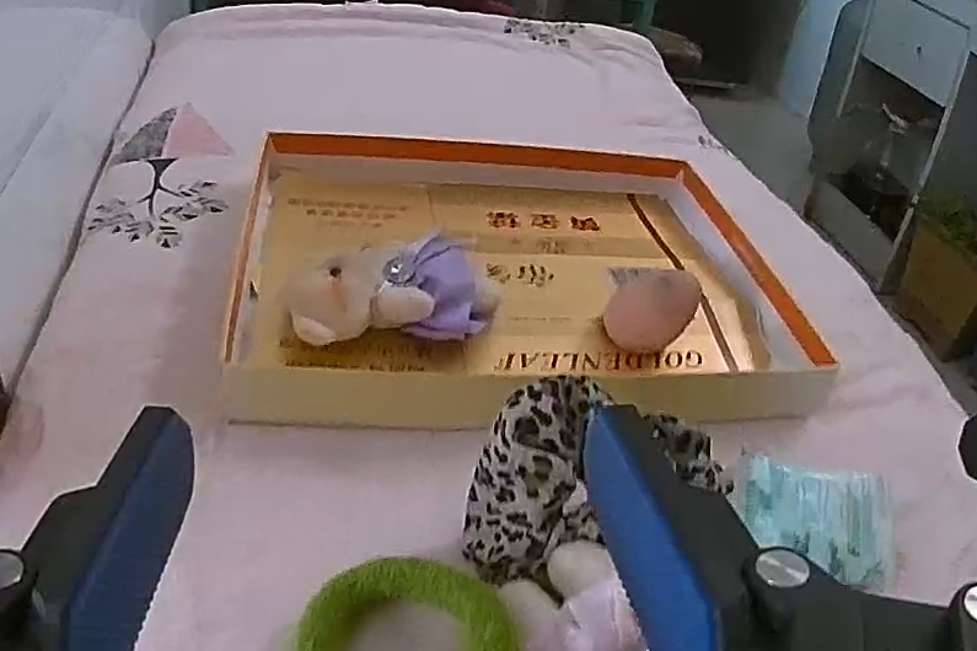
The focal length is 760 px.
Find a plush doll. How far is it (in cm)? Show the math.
Pixel: (424, 286)
Edge pixels: (284, 293), (497, 283)
Apparent span = √((497 − 284)² + (293 − 283)²) = 213 px
True span ≈ 10.5 cm
Distance = focal length × true span ÷ apparent span = 760 × 10.5 ÷ 213 = 37.5 cm
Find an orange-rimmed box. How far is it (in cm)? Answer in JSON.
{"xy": [561, 225], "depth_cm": 48.8}
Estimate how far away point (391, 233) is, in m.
0.458
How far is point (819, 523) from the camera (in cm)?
25.5
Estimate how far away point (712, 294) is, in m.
0.423
